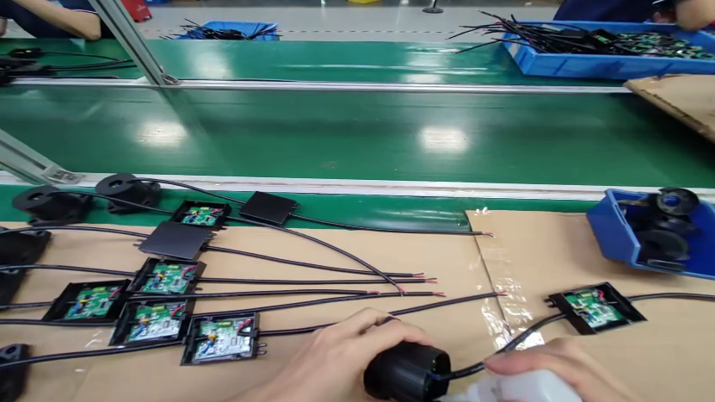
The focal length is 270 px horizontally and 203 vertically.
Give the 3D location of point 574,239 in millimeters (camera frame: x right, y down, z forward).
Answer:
(304, 71, 406)

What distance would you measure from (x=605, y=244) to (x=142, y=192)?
0.659 m

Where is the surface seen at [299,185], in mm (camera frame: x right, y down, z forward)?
(-97, -33, 440)

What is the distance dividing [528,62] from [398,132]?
504 mm

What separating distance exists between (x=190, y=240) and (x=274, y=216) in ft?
0.368

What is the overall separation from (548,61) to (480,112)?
12.76 inches

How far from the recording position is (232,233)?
0.378 m

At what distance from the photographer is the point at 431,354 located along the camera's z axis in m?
0.212

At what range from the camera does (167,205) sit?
417mm

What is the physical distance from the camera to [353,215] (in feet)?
1.330

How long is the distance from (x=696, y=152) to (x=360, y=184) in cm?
69.0

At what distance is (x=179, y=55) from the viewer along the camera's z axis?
3.495 metres

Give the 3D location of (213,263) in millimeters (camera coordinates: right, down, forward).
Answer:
(-188, 108, 349)

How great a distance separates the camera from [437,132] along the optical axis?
56.7 centimetres

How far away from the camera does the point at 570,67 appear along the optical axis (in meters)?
0.728

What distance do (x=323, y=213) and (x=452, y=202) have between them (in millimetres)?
203

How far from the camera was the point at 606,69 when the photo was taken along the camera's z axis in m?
0.730

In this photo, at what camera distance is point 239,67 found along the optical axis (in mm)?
3480
